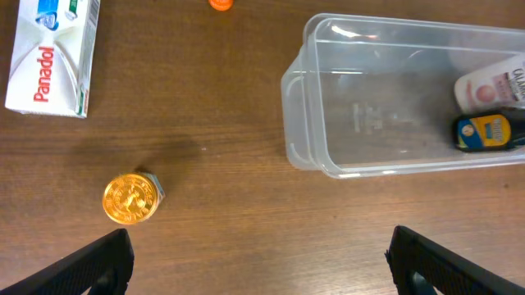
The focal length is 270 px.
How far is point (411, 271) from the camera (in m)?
0.082
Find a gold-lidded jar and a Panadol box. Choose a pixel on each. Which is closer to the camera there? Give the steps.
Gold-lidded jar: pixel (131, 199), depth ~ 20.3 cm
Panadol box: pixel (53, 53), depth ~ 22.3 cm
Compare the depths: 20.3 < 22.3
Closer to the camera: gold-lidded jar
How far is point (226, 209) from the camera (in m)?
0.271
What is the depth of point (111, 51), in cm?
26.0
